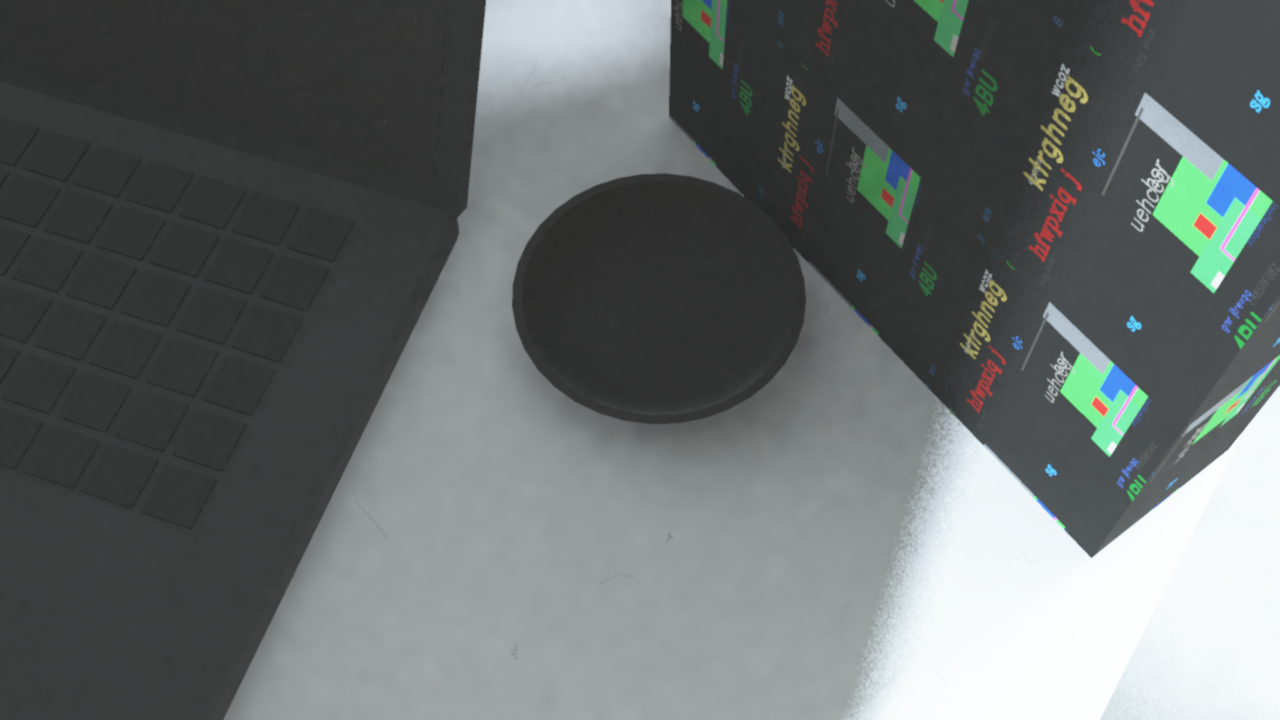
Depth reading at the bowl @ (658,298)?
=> 464 mm
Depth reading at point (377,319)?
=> 452 mm
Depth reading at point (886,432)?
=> 445 mm
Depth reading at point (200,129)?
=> 483 mm
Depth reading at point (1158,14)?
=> 283 mm
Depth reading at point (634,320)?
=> 460 mm
